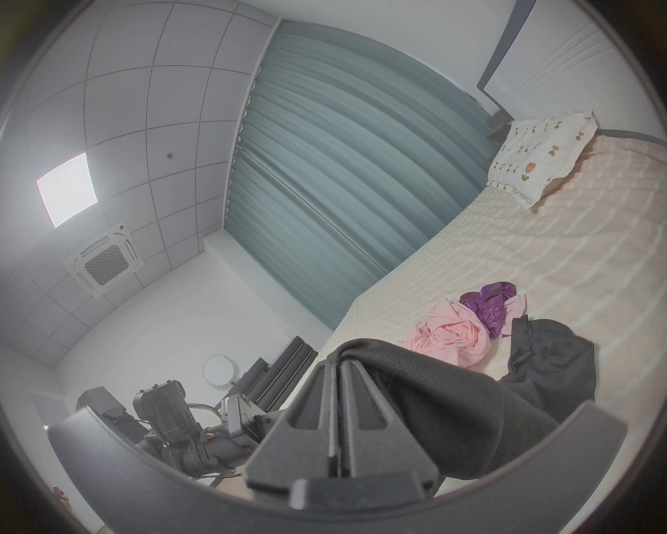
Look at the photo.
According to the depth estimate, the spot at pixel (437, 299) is 0.62 m from the camera.
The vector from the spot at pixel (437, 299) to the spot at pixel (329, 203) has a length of 1.52 m.
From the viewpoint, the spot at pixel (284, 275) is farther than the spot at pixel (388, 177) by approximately 1.45 m.
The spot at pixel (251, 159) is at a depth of 1.99 m.
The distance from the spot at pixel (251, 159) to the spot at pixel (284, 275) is 1.79 m.
